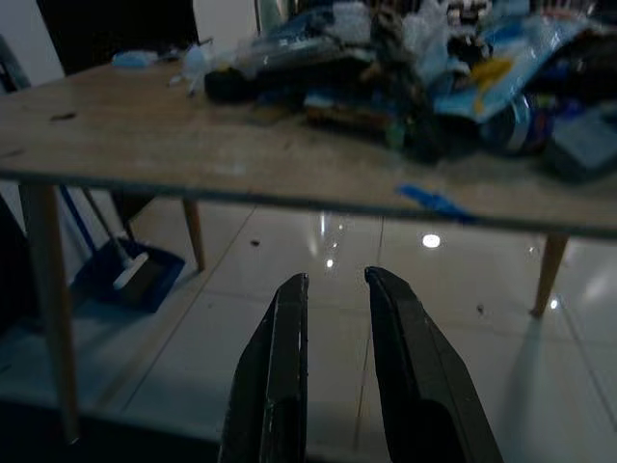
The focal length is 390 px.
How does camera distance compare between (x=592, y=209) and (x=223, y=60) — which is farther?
(x=223, y=60)

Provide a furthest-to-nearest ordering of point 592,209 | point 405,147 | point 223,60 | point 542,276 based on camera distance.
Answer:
1. point 542,276
2. point 223,60
3. point 405,147
4. point 592,209

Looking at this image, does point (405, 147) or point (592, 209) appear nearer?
point (592, 209)

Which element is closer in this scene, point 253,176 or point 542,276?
point 253,176

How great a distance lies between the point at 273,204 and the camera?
348 mm

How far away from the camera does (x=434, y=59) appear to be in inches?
15.60

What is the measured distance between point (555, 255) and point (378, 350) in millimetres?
1060

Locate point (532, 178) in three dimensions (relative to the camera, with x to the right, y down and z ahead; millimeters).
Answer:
(190, -40, 334)

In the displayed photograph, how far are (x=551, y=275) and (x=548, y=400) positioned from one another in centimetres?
30.7

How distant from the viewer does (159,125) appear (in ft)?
1.690

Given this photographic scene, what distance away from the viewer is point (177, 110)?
0.568m

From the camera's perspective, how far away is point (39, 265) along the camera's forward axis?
0.671m

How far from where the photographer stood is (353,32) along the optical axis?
58.1cm

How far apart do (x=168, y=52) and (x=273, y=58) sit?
19.89 inches

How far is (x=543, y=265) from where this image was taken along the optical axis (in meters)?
1.018

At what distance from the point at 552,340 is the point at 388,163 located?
3.286 ft

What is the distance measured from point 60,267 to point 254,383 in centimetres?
77.0

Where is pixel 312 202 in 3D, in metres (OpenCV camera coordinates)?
(0.003, -0.020, 0.335)

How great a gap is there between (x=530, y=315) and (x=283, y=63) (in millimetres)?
1075

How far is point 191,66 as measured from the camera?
781 mm

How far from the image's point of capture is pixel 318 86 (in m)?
0.501

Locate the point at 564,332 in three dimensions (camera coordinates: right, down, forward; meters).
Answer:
(0.721, 0.302, 1.109)

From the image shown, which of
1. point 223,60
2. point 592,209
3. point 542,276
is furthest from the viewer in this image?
point 542,276
